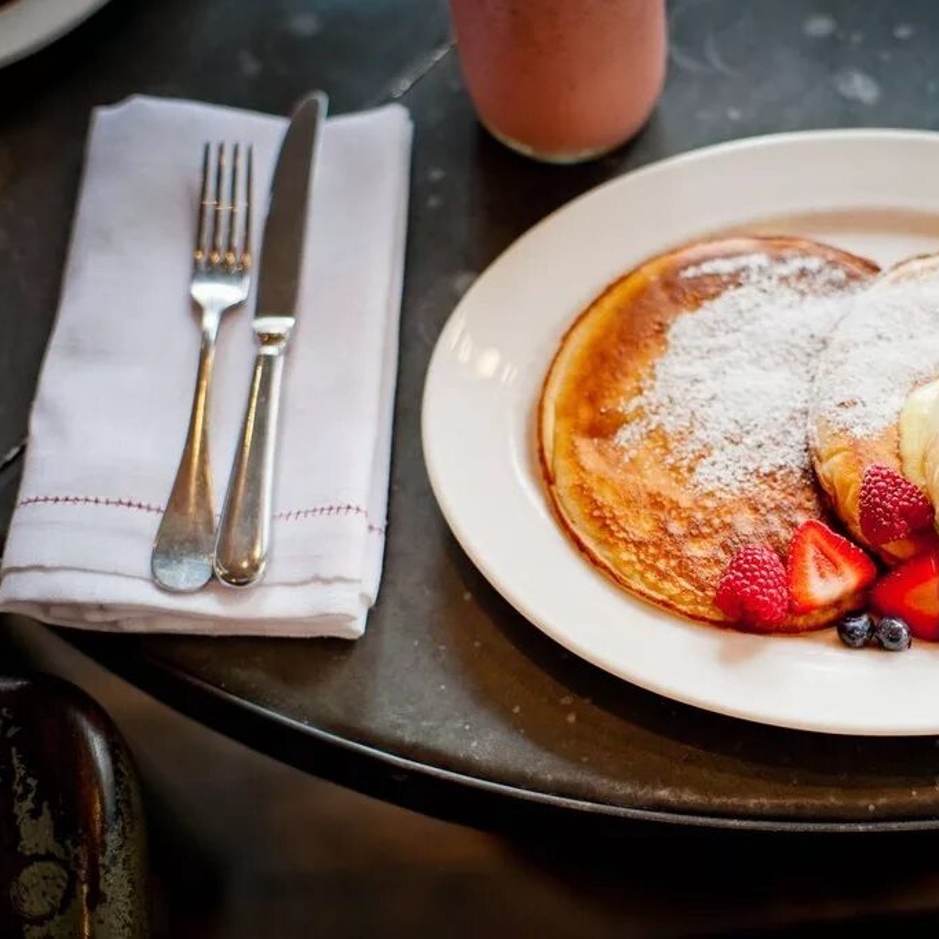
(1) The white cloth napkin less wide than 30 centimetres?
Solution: yep
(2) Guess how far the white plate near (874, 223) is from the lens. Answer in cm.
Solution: 80.0 centimetres from the camera.
